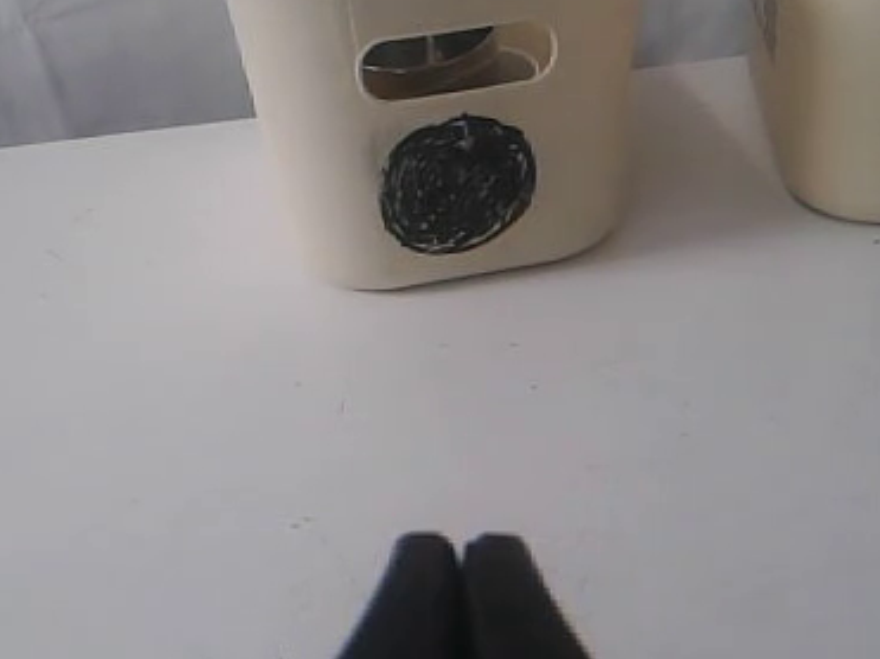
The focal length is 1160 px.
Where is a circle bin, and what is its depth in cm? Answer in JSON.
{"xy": [413, 181], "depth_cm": 48.6}
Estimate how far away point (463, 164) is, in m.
0.485
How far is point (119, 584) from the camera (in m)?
0.382
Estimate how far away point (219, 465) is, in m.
0.432
